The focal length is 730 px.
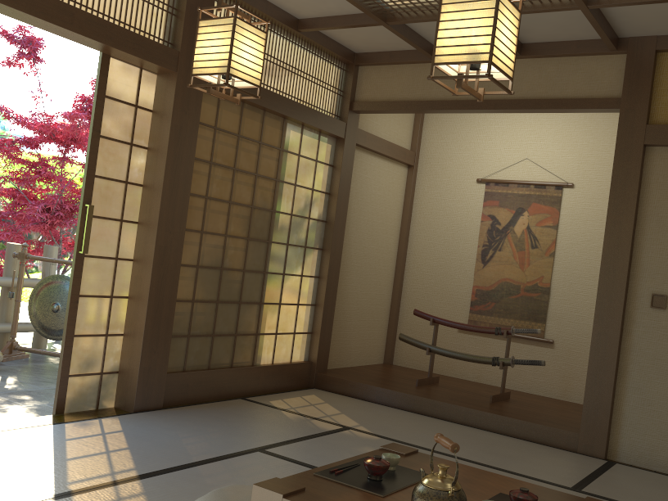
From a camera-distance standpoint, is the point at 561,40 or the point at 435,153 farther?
the point at 435,153

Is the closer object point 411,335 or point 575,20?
point 575,20

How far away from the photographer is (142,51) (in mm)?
4495

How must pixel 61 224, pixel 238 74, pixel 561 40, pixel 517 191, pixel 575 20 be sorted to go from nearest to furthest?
pixel 238 74, pixel 575 20, pixel 561 40, pixel 517 191, pixel 61 224

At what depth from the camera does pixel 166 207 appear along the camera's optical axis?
4.77 meters

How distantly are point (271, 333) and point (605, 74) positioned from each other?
3260mm

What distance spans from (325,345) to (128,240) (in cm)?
232

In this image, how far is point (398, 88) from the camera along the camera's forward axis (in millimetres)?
6276

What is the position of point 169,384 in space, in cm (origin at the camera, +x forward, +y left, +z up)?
(501, 114, -92)

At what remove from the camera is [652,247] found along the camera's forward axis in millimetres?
5052

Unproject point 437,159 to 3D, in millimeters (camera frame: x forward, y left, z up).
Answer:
(7521, -1074, 946)

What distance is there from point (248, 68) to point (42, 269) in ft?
16.2

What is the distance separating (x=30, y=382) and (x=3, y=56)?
6.21m

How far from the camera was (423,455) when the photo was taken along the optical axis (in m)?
3.17

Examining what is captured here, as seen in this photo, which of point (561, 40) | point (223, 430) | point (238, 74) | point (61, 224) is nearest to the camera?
point (238, 74)

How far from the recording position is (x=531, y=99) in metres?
5.57

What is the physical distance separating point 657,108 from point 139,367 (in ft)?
13.0

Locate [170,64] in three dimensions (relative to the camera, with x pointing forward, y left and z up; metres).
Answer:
(4.69, 1.05, 1.20)

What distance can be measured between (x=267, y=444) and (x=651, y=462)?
266 centimetres

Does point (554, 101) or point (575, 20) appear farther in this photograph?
point (554, 101)

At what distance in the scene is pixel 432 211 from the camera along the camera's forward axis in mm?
7502

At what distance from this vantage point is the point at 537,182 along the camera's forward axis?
6885 mm

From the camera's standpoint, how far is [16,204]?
332 inches
